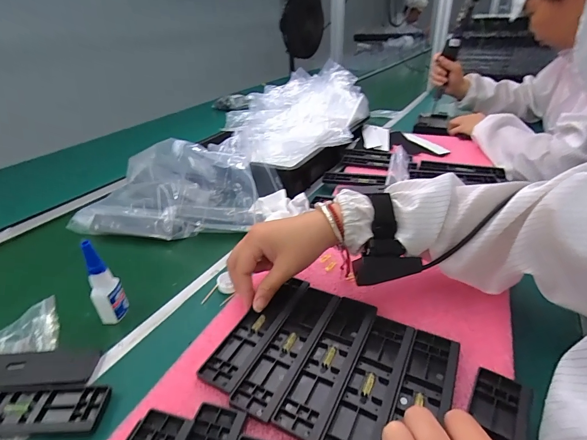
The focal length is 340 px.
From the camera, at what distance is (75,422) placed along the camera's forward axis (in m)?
0.304

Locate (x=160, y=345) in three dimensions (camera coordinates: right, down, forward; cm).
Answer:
(-14.8, 14.1, 38.3)

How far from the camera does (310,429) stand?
277mm

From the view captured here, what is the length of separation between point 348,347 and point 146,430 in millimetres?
189

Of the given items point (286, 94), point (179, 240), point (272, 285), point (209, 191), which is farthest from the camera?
point (286, 94)

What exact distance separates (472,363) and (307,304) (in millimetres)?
173

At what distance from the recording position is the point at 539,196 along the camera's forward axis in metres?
0.336

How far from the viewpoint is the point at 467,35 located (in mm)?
1517

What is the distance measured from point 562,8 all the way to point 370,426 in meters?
0.881

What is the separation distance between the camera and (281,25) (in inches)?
85.37

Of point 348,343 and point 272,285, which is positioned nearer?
point 348,343

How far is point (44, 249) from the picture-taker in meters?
0.578

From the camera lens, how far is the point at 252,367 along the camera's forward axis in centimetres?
32.5

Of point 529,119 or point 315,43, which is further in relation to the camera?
point 315,43

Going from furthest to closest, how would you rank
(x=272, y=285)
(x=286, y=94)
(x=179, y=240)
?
(x=286, y=94), (x=179, y=240), (x=272, y=285)

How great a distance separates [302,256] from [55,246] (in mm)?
467

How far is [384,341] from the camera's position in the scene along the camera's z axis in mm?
344

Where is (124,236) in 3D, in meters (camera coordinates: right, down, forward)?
(-0.291, 0.029, 0.591)

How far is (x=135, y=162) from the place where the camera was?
71.9cm

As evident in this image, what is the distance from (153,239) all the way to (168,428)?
0.367 m

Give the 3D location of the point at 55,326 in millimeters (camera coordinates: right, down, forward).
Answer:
(-276, 124, 397)

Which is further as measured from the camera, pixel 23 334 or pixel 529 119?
pixel 529 119

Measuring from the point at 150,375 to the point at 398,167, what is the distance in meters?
0.548
